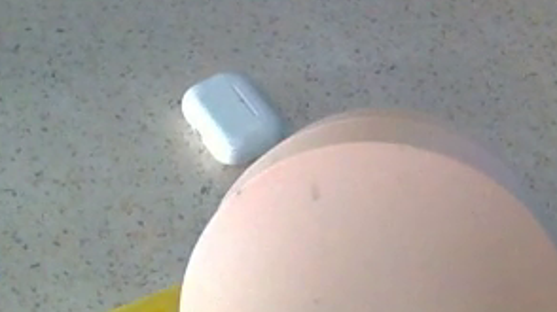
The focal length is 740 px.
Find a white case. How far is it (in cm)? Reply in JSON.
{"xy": [232, 118], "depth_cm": 42.7}
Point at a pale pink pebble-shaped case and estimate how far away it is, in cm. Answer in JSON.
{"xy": [377, 299], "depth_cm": 7.0}
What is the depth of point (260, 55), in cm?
49.1
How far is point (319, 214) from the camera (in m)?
0.07
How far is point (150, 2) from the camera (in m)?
0.50
